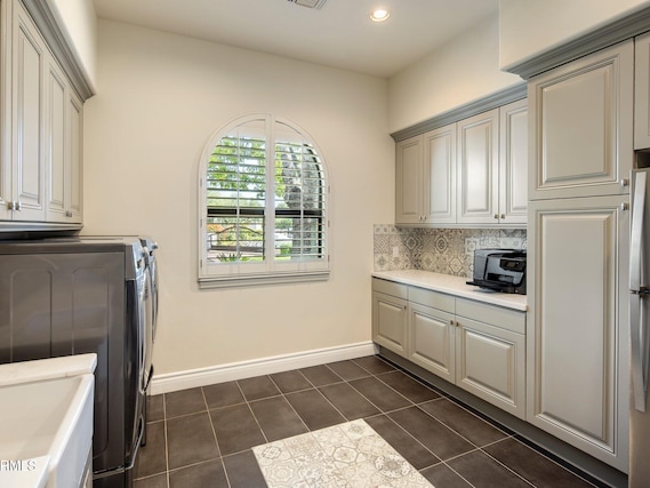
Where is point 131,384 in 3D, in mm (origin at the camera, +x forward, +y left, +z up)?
(1573, 840, -610)

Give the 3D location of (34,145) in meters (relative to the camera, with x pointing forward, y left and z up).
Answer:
(1.60, 1.29, 0.43)

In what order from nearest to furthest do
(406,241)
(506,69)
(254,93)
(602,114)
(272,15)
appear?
(602,114) → (506,69) → (272,15) → (254,93) → (406,241)

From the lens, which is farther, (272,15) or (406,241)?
(406,241)

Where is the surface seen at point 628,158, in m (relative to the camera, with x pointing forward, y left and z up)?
(1.74, -1.43, 0.40)

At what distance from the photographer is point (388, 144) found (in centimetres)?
380

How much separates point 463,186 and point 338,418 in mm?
2042

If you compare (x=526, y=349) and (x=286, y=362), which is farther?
(x=286, y=362)

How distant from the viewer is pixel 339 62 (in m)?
3.39

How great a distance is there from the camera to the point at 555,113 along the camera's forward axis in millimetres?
2033

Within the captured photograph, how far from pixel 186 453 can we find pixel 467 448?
5.44ft

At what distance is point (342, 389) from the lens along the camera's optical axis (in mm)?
2965

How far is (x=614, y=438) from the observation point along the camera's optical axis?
180 cm

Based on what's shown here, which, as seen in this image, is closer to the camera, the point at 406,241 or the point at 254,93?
the point at 254,93

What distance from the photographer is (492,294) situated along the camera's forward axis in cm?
255

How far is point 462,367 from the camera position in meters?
2.67

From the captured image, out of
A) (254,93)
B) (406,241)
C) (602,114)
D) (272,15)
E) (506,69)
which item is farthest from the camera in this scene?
(406,241)

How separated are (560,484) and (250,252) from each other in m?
2.51

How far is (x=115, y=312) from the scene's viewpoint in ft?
5.05

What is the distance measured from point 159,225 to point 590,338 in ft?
9.53

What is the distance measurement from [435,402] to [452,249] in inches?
56.3

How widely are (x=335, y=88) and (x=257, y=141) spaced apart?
3.22 feet

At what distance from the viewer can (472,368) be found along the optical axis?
2.59 m
